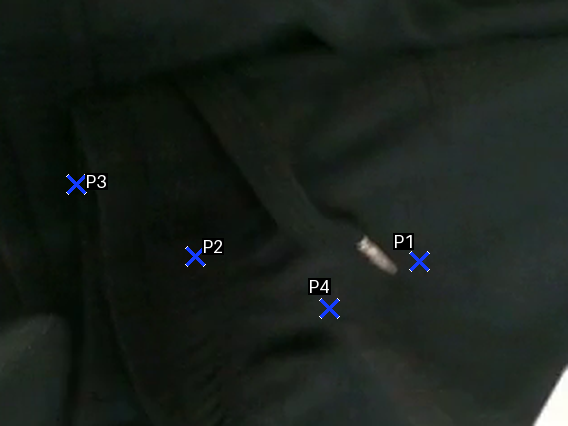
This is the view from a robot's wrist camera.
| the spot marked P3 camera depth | 7.4 inches |
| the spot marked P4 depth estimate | 9.4 inches |
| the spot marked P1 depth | 9.6 inches |
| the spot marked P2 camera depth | 8.1 inches |
